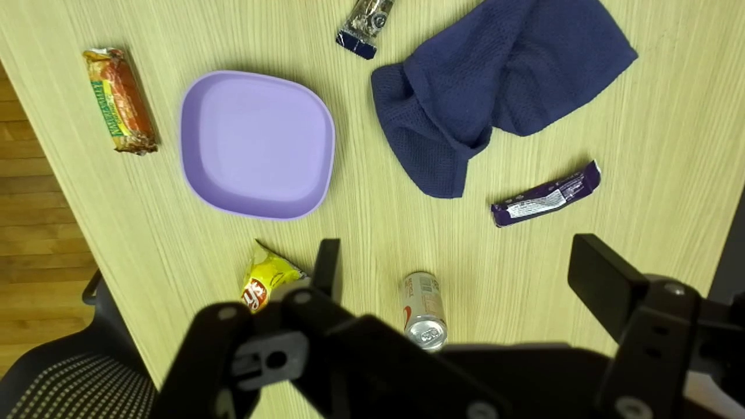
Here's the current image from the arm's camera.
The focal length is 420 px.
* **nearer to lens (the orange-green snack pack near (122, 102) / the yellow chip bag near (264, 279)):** The orange-green snack pack
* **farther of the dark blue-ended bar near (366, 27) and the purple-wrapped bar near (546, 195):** The purple-wrapped bar
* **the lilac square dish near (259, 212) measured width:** 18.6 cm
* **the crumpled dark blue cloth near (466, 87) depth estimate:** 45.9 cm
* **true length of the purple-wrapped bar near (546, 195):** 14.6 cm
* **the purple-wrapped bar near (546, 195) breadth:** 4.0 cm
